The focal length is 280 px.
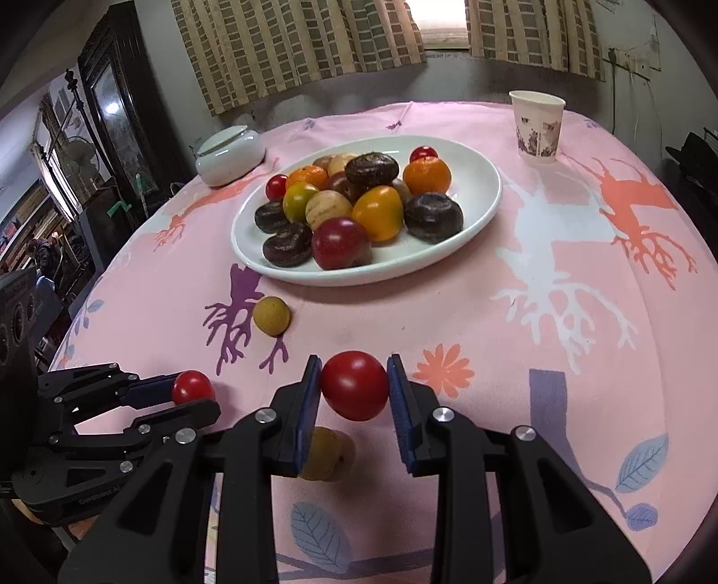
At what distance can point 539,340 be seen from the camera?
5.27 inches

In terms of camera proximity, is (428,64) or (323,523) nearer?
(323,523)

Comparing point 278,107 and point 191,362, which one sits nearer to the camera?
point 191,362

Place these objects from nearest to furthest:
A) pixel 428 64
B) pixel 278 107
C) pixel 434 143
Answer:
pixel 434 143 < pixel 428 64 < pixel 278 107

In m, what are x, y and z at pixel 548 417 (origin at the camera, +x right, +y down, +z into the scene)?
(0.100, 0.064, 0.106)

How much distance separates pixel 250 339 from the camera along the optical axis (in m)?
0.190

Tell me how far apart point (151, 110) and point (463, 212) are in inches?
61.44

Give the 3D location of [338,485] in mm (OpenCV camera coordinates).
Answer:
(-9, 97, 114)

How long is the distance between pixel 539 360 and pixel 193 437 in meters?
0.164

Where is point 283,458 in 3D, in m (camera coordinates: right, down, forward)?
(-0.020, 0.045, 0.064)

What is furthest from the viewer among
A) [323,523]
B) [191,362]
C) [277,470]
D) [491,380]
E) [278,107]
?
[278,107]

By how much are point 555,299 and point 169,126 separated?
5.584 ft

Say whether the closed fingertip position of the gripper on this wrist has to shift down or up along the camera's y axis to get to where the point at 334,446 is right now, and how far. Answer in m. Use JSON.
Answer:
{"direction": "down", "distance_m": 0.035}

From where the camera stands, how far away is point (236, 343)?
190 millimetres

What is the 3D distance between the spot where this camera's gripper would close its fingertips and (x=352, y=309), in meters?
0.061

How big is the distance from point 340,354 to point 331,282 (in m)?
0.057

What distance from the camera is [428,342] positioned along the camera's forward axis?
0.155 meters

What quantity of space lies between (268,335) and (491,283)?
0.158 m

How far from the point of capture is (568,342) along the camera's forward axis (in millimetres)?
126

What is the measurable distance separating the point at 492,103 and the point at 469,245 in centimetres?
45.5

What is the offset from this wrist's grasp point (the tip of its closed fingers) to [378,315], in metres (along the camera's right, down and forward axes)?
(0.014, -0.022, 0.048)

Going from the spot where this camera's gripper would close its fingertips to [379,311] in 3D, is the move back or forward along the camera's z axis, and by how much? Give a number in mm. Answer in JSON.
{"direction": "forward", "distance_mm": 49}

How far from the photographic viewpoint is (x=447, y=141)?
26.5 centimetres

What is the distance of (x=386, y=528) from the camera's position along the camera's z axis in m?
0.095

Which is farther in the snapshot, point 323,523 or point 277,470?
point 323,523

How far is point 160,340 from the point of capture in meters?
0.215

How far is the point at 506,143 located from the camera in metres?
0.295
